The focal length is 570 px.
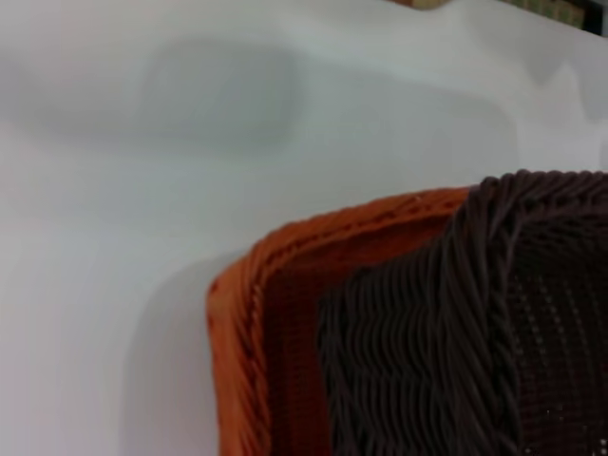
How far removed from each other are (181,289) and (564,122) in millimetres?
364

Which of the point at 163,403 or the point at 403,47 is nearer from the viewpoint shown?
the point at 163,403

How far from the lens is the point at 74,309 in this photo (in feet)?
0.96

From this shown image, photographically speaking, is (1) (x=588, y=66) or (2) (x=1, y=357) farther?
(1) (x=588, y=66)

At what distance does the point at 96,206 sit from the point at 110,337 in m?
0.07

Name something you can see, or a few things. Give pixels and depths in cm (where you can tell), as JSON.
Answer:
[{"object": "orange basket", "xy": [249, 295], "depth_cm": 24.0}, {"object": "brown basket", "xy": [475, 324]}]

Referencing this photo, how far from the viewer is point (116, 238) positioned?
0.30 meters

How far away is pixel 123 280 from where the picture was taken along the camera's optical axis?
306 millimetres

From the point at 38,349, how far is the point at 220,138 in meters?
0.14

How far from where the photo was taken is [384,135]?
0.40m

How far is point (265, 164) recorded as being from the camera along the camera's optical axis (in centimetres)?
34.7

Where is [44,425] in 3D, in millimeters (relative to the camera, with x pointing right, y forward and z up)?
(-132, 289, -97)

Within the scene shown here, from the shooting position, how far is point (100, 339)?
0.988ft

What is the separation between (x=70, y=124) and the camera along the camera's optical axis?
0.942ft

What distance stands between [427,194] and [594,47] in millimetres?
318

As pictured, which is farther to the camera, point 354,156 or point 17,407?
point 354,156

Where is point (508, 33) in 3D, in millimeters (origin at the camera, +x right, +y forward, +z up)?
(155, 454, 153)

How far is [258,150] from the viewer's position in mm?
344
